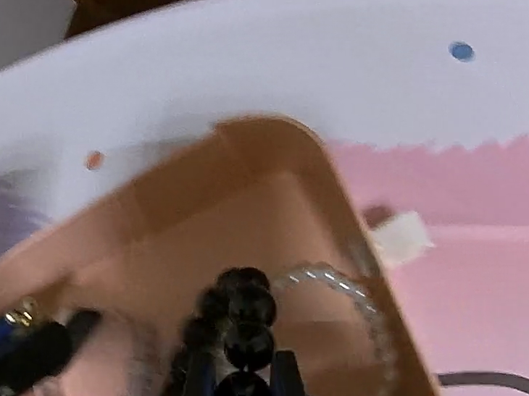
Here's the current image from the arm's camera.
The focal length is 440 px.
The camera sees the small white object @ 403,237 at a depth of 15 cm.
